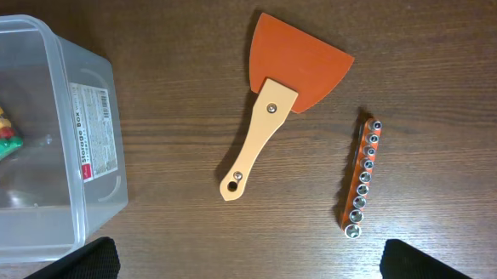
Suppose the container near (x=51, y=190) gets bumped leftward in the photo. Does that move it toward the centre?
A) yes B) no

B

Ignoring the half of the frame that the part of the container near (x=51, y=190) is missing from, which half remains to look at, left or right?
A) left B) right

A

